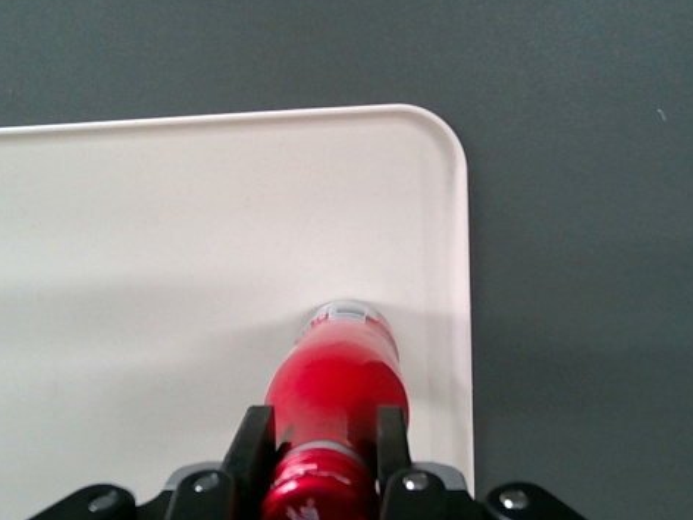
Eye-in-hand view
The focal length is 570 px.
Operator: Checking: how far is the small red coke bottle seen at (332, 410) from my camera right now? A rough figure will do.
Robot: It's about 16 cm away.
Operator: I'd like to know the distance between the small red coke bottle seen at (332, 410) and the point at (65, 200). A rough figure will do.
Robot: About 22 cm, straight-line.
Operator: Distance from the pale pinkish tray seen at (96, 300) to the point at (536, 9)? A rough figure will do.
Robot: Estimated: 28 cm.
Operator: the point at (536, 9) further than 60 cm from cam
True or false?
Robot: false
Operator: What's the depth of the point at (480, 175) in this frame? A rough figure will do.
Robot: 30 cm, roughly.
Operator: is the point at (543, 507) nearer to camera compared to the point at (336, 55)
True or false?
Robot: true
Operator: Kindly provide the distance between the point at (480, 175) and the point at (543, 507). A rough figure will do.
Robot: About 22 cm apart.
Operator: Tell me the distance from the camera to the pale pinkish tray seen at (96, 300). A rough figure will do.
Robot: 31 cm or so.
